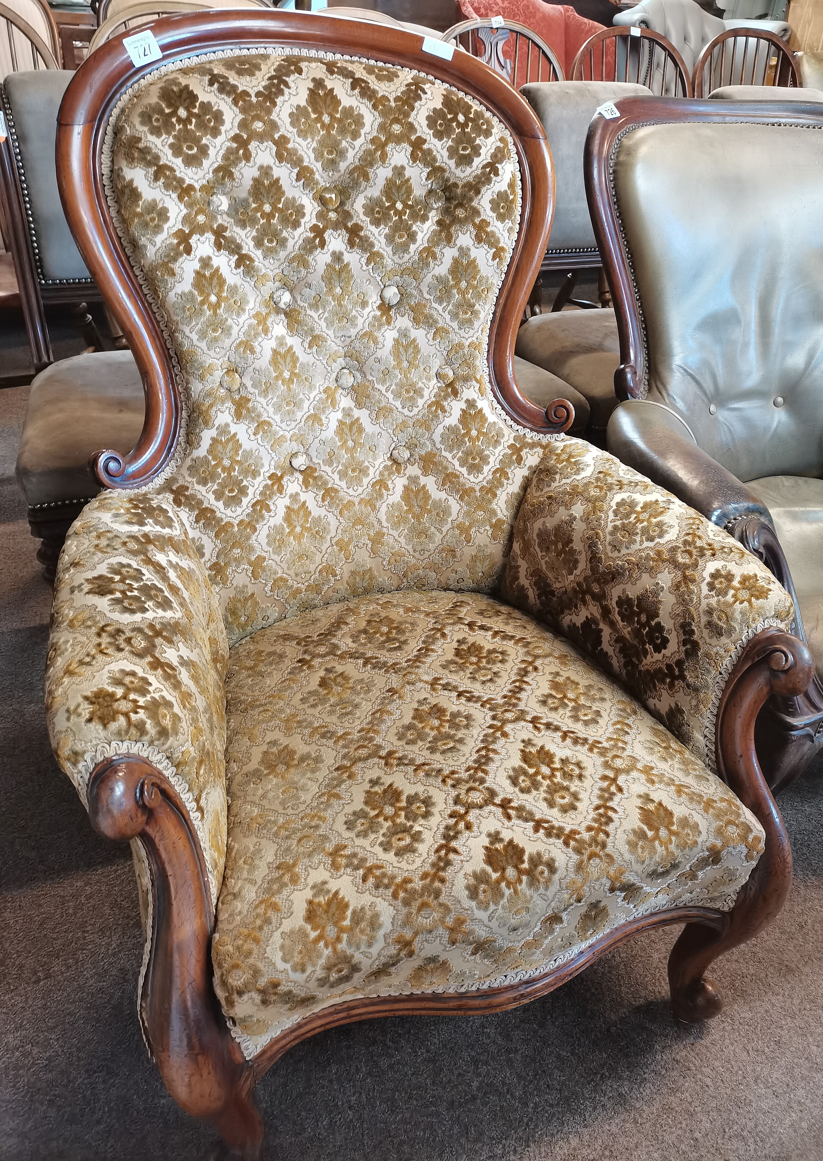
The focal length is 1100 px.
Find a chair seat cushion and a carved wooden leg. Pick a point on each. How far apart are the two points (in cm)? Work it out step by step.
Chair seat cushion: at (445, 811), depth ~ 113.7 cm
Carved wooden leg: at (179, 953), depth ~ 103.8 cm
Offset across the image ~ 27.9 cm
Depth offset = 113.7 - 103.8 = 9.9 cm
Total distance = sqrt(offset across the image**2 + depth offset**2) = sqrt(27.9**2 + 9.9**2) = 29.6 cm
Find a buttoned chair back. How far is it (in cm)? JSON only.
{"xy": [323, 315], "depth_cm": 142.7}
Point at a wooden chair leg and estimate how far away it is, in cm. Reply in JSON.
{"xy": [752, 790], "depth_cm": 123.6}
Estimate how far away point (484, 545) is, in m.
1.54
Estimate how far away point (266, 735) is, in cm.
124.6
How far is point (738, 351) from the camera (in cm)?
186.8
